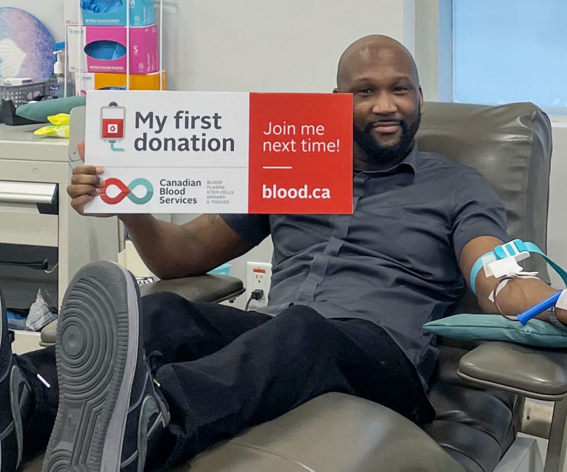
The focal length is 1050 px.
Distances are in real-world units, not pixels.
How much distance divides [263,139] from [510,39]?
3.13 feet

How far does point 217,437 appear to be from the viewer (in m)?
1.38

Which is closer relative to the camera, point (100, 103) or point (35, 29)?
point (100, 103)

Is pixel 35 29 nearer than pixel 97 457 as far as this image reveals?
No

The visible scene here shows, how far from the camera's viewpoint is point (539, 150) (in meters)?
2.05

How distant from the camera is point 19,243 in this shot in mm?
2430

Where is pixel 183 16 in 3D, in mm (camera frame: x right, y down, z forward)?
(-257, -563, 2704)

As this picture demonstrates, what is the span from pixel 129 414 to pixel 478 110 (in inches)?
45.9

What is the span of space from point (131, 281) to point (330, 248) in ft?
2.51

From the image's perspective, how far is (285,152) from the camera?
1.88 meters

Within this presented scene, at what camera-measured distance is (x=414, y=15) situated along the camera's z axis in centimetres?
259

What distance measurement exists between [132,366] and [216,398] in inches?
7.1

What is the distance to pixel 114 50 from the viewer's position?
8.76 feet

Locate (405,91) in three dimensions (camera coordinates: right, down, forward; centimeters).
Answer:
(23, -28, 201)

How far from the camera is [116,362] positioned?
1.22 meters

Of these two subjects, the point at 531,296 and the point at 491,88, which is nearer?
the point at 531,296

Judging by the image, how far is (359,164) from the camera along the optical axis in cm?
207

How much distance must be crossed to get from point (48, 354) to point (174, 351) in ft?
0.69

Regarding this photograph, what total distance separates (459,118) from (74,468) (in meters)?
1.21

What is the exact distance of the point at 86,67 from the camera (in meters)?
2.70

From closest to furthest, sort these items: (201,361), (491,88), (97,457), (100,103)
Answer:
(97,457), (201,361), (100,103), (491,88)

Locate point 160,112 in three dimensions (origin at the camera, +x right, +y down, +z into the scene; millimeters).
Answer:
(-216, -216, 1842)

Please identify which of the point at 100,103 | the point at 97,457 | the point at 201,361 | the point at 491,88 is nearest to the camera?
the point at 97,457
